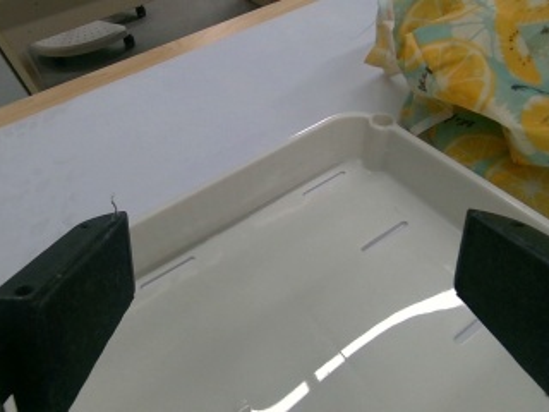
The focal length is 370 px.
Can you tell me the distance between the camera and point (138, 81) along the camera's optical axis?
36.8 cm

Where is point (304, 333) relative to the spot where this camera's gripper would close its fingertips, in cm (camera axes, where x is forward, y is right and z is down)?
(7.4, 1.2, 5.7)

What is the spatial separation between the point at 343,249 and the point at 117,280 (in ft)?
0.506

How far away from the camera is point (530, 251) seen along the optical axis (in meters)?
0.076

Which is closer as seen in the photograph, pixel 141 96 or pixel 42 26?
pixel 141 96

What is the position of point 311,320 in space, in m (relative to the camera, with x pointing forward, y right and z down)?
(0.192, 0.019, 0.059)

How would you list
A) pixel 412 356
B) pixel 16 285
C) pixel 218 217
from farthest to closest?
pixel 218 217 > pixel 412 356 > pixel 16 285

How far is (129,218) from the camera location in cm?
25.1

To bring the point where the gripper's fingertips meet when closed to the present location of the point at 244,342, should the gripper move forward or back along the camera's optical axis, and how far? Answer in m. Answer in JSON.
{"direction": "forward", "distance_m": 0.074}

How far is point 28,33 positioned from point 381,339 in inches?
55.83

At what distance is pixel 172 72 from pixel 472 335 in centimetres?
33.9

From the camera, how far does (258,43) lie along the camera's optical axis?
1.290 ft

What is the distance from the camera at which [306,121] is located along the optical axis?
11.88 inches

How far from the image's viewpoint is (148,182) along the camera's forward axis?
27.2 centimetres

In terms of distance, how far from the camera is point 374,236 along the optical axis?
0.729 ft

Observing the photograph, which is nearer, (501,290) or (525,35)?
(501,290)

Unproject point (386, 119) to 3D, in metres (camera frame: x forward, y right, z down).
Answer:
(0.239, 0.071, -0.055)

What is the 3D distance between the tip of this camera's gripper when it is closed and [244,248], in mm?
115

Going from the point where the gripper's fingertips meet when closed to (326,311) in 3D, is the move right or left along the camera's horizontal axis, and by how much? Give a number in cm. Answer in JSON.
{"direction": "right", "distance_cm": 2.4}

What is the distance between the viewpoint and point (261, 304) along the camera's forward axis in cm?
20.0

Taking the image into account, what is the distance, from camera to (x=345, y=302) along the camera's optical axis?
19.7 centimetres

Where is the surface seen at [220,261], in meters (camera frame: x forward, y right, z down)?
(0.220, -0.032, 0.033)

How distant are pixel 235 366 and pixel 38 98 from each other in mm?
366

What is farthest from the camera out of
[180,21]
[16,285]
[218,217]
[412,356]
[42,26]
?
[180,21]

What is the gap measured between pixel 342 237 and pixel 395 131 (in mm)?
72

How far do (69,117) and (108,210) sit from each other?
14.1 centimetres

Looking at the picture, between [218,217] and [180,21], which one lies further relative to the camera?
[180,21]
